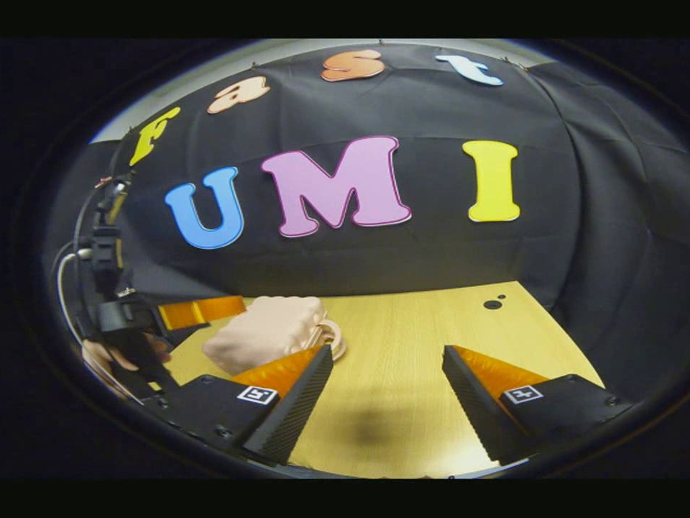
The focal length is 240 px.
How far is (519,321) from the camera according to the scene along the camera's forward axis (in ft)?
1.48

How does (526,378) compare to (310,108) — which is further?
(310,108)

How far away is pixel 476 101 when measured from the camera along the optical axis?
1.398 feet

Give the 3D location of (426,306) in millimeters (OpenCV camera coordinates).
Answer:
(242, 164, 639)

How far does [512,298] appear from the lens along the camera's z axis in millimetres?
558

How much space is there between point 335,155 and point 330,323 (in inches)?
19.47

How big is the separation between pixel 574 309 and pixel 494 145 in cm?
76.3

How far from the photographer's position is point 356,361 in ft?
1.57

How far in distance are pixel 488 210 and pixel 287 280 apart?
68.4 centimetres

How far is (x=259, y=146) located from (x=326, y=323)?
1.959ft

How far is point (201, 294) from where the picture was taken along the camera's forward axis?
2.703ft

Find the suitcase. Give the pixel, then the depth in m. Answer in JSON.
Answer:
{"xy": [266, 331], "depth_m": 0.461}

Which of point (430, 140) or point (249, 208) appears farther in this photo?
point (249, 208)

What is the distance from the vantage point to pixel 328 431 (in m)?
0.29

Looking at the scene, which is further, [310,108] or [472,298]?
[472,298]

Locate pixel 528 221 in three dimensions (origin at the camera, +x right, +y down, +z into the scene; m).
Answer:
(0.571, -0.144, 0.540)

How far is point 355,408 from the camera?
34.3cm

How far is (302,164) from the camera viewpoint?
0.58 metres
